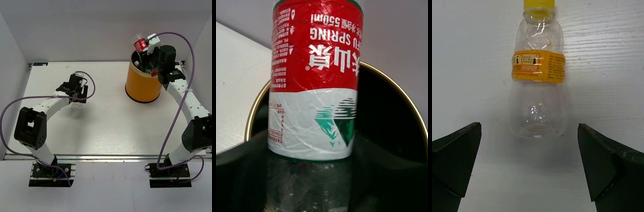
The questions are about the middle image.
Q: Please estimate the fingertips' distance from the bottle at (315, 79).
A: My estimate: 64 millimetres.
